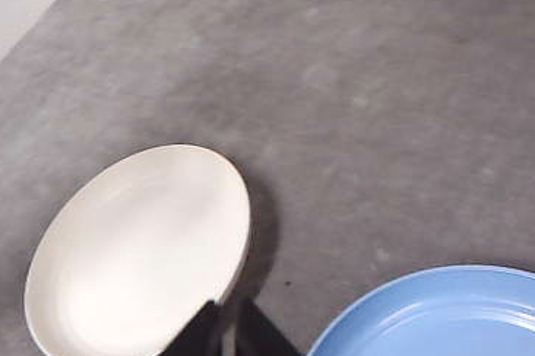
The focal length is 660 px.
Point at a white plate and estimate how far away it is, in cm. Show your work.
Position in the image: (146, 244)
Endpoints: (37, 342), (236, 170)
Apparent size = √((236 − 37)² + (342 − 170)²) = 263 px
True size ≈ 19.9 cm
Depth = focal length × true size ÷ apparent size = 660 × 19.9 ÷ 263 = 49.9 cm
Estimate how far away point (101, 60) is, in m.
0.740
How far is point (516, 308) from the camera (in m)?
0.368
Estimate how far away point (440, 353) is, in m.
0.376
